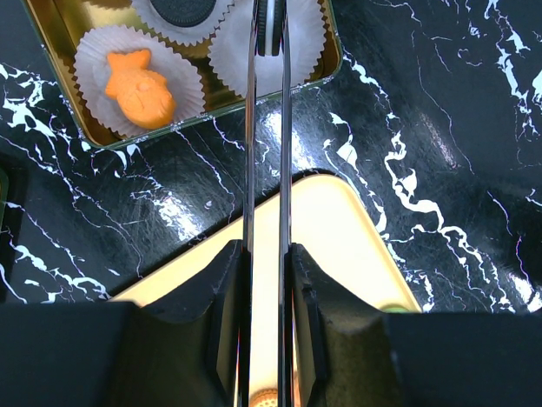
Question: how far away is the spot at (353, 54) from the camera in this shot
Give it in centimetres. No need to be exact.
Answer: About 26 centimetres

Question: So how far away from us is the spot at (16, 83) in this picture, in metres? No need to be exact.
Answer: About 0.24 metres

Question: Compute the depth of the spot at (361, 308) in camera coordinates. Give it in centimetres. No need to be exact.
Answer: About 8 centimetres

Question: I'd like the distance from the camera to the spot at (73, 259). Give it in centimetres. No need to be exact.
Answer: About 28 centimetres

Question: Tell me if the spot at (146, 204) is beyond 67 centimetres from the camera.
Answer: No

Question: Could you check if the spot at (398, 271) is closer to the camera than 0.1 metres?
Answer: No

